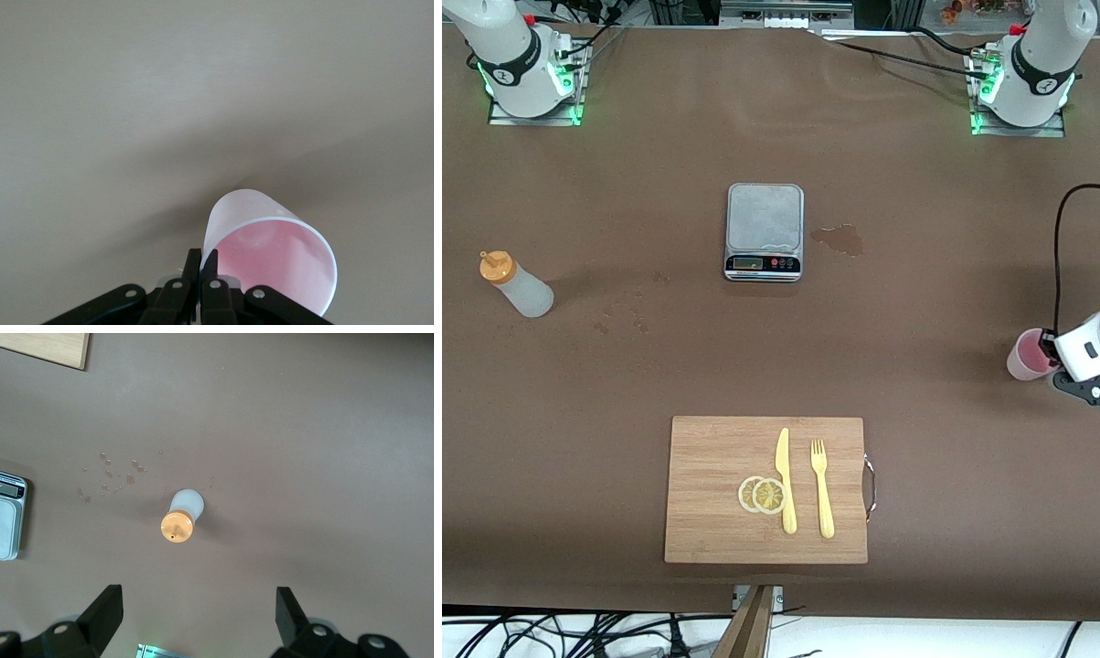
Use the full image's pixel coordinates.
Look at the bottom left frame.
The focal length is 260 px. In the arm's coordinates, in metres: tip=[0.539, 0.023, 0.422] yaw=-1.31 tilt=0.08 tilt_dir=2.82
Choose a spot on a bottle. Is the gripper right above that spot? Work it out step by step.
Bottle: at (181, 514)
Going straight down, the gripper lands at: (219, 489)
Gap right in the image ≈ -0.059 m
Gap up in the image ≈ -0.018 m
Image right, in the arm's axes = (cos(yaw), sin(yaw)) = (cos(-1.31), sin(-1.31)) = (0.258, -0.966)
Image up, in the arm's axes = (-sin(yaw), cos(yaw)) = (0.966, 0.258)
Move = gap right × image right + gap up × image up = -0.059 × (0.258, -0.966) + (-0.018) × (0.966, 0.258) = (-0.033, 0.052) m
Goal = tip + move = (0.539, 0.023) + (-0.033, 0.052) = (0.506, 0.075) m
Length of the move = √((-0.033)² + 0.052²) = 0.062 m
Lined up (within 0.02 m)? 0.062 ≥ 0.02, so no
